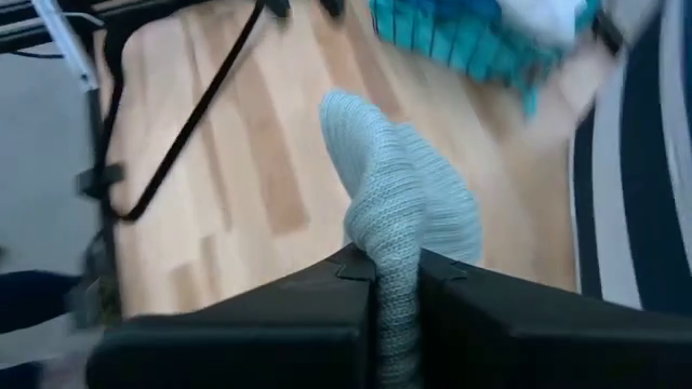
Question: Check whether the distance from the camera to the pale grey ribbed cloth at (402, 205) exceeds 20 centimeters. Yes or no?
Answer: no

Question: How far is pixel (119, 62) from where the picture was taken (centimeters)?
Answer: 45.9 centimeters

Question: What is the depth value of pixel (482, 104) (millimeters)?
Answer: 494 millimeters

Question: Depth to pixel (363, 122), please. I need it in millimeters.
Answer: 114 millimeters

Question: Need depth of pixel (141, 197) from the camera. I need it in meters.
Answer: 0.443 meters

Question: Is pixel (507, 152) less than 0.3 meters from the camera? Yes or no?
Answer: no

